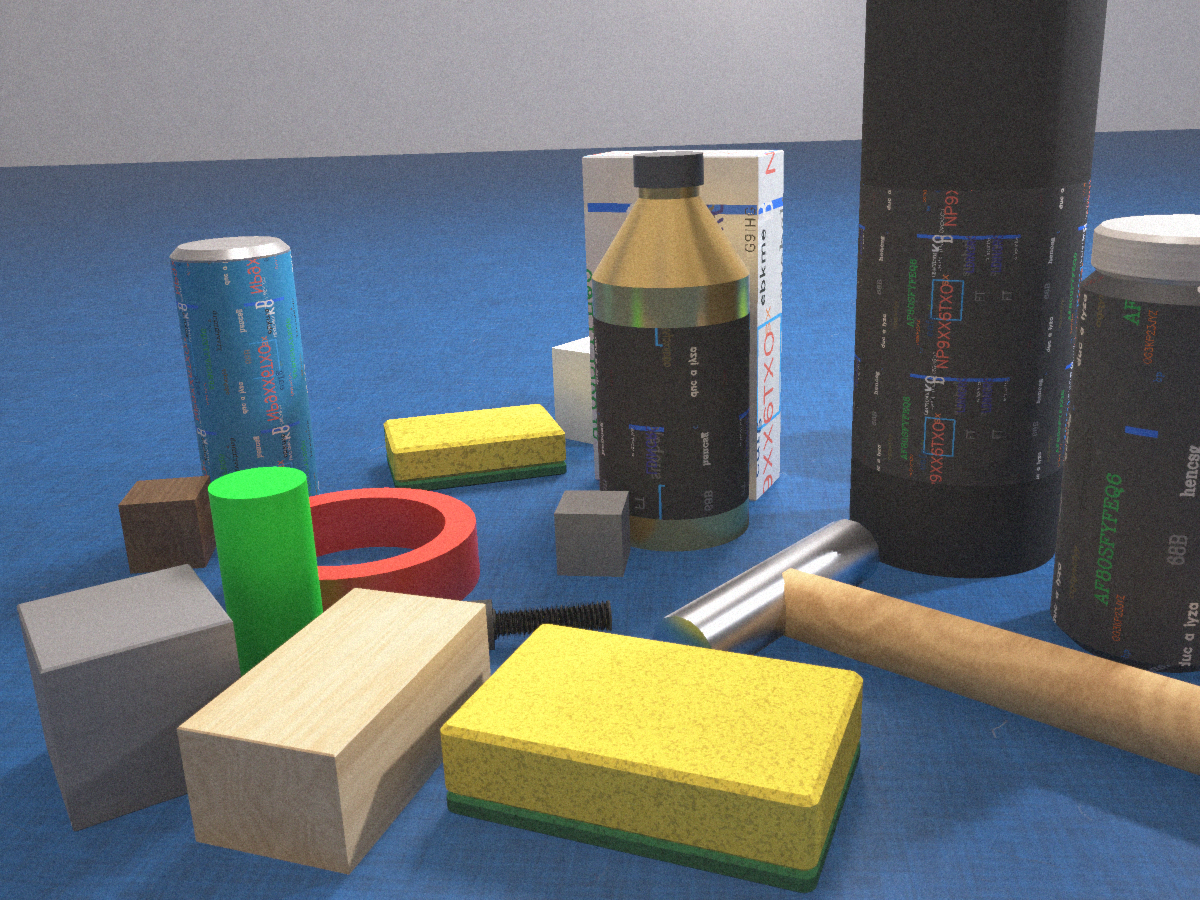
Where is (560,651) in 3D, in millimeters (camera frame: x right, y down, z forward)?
(-12, 63, 359)

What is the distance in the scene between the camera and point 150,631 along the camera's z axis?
0.33 meters

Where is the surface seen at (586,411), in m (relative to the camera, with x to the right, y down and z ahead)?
(-0.008, -0.022, 0.652)

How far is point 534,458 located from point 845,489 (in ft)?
0.53

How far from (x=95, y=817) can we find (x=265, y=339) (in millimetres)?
243

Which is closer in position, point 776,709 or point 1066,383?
point 776,709

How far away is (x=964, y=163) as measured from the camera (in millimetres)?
418

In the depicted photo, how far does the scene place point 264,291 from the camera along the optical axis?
1.675 feet

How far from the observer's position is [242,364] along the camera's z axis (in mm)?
514

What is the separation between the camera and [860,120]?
10.956ft

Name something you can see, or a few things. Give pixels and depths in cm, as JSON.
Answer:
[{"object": "bottle", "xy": [673, 363], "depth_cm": 47.7}, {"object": "block", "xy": [333, 728], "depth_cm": 30.5}]

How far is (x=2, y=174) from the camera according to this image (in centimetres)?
327.8

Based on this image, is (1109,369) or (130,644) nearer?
(130,644)

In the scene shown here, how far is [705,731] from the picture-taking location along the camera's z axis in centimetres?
31.3

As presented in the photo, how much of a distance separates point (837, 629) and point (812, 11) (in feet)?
10.49

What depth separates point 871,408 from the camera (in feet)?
1.55

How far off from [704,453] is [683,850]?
21.8 cm

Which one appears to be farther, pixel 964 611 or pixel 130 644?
pixel 964 611
